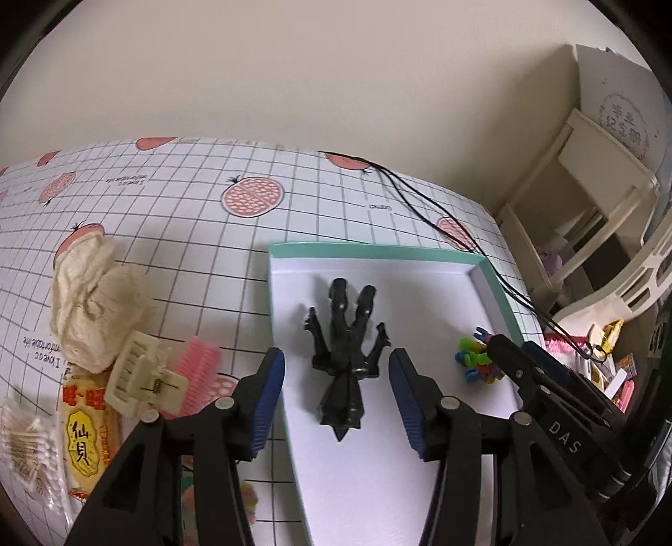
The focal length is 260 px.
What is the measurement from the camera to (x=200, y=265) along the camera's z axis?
0.618ft

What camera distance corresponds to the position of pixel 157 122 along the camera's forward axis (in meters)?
0.269

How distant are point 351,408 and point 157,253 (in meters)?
0.194

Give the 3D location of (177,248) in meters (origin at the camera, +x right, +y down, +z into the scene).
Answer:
(-0.135, -0.034, 0.190)

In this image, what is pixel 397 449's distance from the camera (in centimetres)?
15.1

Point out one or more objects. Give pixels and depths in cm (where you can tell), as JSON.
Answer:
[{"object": "snack packet", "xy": [86, 445]}, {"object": "worktop", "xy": [177, 219], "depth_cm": 20.5}, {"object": "hair clip", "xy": [141, 376], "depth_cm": 9.5}]

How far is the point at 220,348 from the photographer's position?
0.528 feet

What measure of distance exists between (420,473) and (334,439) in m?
0.073

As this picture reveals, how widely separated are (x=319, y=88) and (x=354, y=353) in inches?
13.58

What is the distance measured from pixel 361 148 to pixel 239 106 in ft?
0.664

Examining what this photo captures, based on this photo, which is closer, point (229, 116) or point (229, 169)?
point (229, 169)

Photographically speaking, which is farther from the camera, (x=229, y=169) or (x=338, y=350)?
(x=229, y=169)

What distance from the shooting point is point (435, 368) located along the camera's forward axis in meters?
0.194

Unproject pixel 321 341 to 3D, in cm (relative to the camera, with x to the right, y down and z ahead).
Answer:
(-0.9, 3.3, 16.0)

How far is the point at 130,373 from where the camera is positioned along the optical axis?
107mm

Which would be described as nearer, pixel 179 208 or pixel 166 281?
pixel 166 281

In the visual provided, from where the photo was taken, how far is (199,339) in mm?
159

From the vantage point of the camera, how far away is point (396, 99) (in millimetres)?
296
